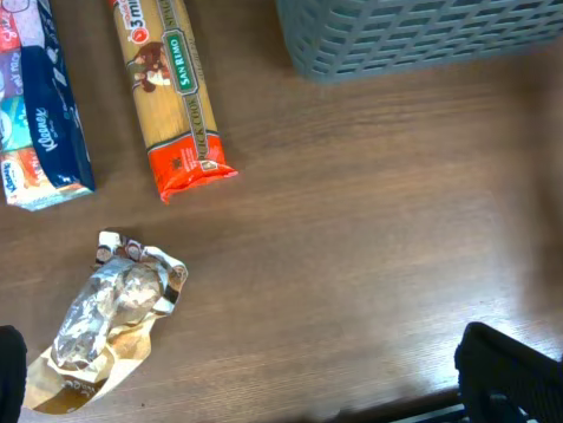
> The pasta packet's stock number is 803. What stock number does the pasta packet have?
Stock number 803.
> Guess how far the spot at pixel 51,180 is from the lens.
36.5 centimeters.
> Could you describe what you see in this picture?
I see a brown wooden surface with a pack of Kleenex, a packet of San Remo pasta, a crumpled foil wrapper and part of a grey basket, with dark gripper parts at the lower edges.
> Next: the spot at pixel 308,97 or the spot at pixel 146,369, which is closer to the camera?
The spot at pixel 146,369.
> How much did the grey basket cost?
I can't tell what the basket cost from a photo.
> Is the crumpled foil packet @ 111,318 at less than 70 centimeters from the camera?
Yes.
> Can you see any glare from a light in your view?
Yes, there is a bright reflection on the surface toward the lower right.
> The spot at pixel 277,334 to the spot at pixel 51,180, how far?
28.4 centimeters.
